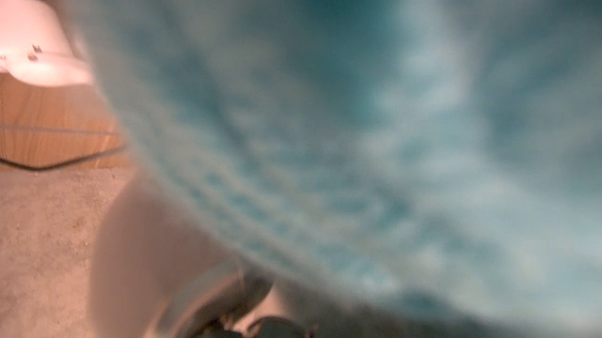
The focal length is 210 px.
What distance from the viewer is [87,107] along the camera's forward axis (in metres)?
0.57

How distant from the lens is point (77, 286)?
0.67m

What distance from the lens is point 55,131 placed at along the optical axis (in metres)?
0.60

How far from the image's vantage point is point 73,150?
0.69 meters

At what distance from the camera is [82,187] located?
771 millimetres

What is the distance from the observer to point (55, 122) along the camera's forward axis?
0.57m

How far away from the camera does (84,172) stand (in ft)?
2.60

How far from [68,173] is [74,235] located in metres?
0.21

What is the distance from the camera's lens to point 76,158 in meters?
0.72

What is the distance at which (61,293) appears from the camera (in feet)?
2.10

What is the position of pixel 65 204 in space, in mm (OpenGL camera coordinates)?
(-798, -94, -723)

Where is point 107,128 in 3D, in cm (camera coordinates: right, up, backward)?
(-59.9, 13.6, -66.4)

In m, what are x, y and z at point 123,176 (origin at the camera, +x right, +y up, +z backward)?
(-0.719, -0.005, -0.870)
